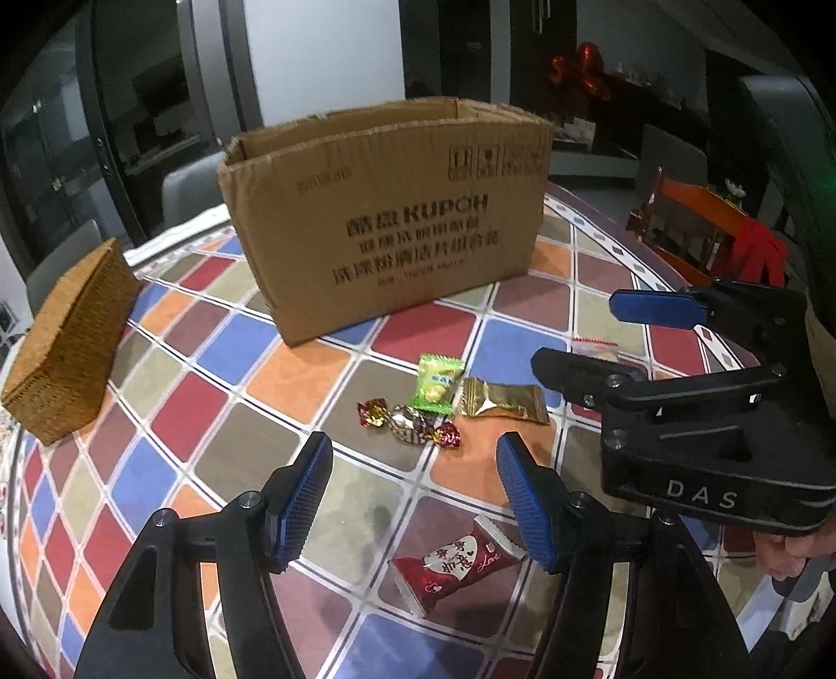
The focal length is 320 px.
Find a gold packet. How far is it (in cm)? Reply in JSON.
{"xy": [483, 399], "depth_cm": 19.6}
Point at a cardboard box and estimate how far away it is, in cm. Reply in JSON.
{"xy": [361, 213], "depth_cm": 18.1}
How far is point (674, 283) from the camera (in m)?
0.280
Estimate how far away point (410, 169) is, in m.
0.170
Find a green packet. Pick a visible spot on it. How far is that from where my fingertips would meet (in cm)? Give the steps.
Where the fingertips would meet: at (413, 438), depth ~ 13.1 cm
Green packet: at (439, 373), depth ~ 20.7 cm
Forward = object depth - fingertip depth = 20.7 - 13.1 = 7.6 cm
Right of the fingertips ~ 1.7 cm
Down from the fingertips ~ -2.3 cm
Total distance = sqrt(forward**2 + right**2 + down**2) = sqrt(7.6**2 + 1.7**2 + (-2.3)**2) = 8.1 cm
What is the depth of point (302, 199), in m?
0.159
